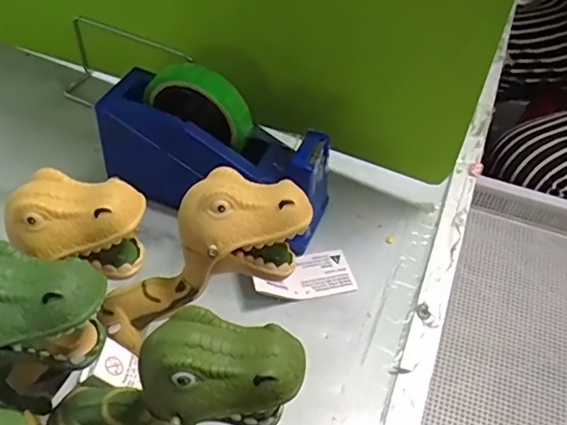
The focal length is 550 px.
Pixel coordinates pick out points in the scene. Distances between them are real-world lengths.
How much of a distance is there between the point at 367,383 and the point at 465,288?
0.421 meters

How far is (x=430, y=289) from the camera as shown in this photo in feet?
1.593

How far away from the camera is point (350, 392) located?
16.25 inches

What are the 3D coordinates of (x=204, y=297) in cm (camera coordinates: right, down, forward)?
(-6.5, 7.0, 45.3)

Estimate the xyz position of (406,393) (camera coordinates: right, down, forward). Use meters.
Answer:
(0.094, 0.138, 0.418)

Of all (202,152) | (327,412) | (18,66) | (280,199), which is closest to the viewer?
(280,199)

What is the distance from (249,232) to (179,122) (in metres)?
0.198

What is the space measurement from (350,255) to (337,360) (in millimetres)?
107

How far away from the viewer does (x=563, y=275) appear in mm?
832

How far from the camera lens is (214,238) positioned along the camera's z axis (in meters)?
0.293

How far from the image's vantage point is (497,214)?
904 mm

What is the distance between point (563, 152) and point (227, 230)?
812 mm

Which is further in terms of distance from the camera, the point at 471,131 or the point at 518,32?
the point at 518,32

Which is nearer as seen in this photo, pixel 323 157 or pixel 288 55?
pixel 323 157

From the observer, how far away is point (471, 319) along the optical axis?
2.462 ft

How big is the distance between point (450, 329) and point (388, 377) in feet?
1.100

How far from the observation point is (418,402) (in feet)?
1.353

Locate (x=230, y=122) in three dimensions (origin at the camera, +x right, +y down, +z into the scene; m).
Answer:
(-0.043, -0.073, 0.447)

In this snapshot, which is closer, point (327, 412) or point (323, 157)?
point (327, 412)

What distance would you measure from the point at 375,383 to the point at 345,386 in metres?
0.026

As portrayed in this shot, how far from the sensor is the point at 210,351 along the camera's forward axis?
23.1cm

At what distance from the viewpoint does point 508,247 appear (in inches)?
33.83

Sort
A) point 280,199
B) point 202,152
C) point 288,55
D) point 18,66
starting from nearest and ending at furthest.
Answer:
point 280,199 < point 202,152 < point 288,55 < point 18,66
